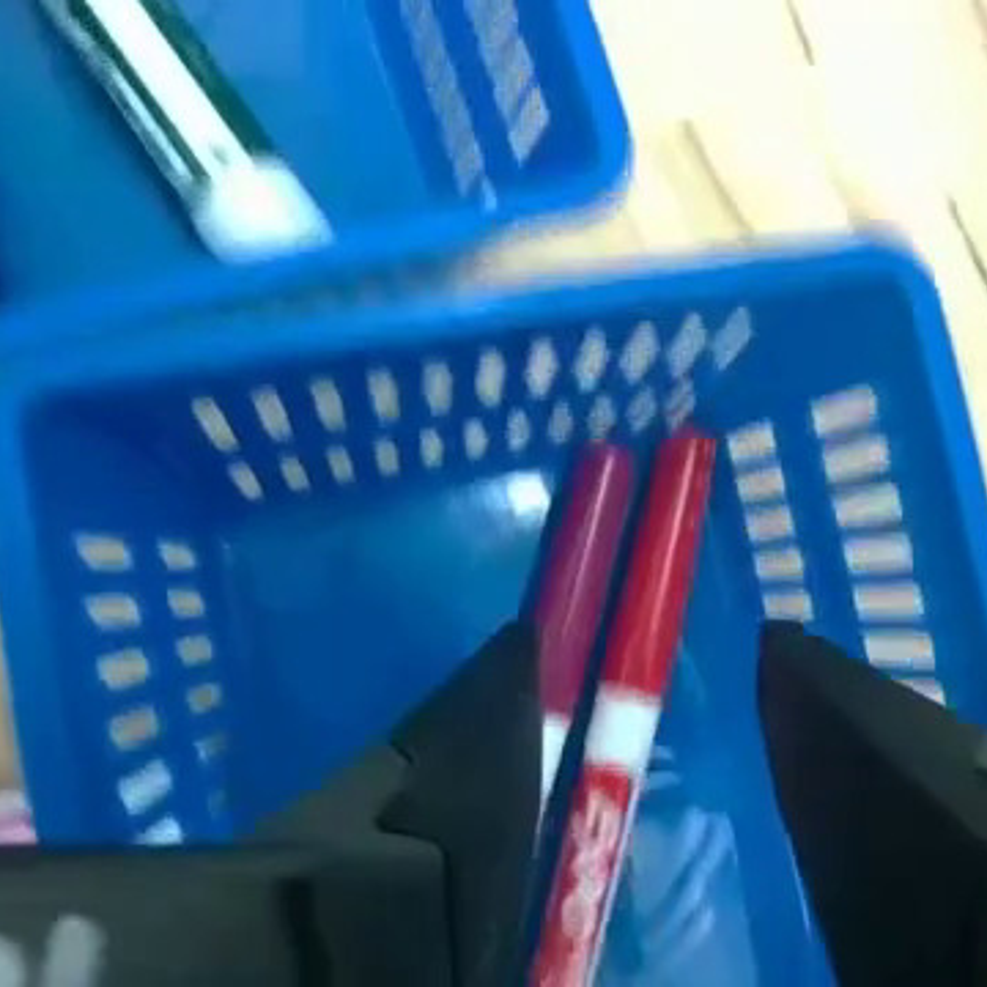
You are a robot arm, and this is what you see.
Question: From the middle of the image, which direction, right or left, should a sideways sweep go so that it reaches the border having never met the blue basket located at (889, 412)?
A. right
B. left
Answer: B

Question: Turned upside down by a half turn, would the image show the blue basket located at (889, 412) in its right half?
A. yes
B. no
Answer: B

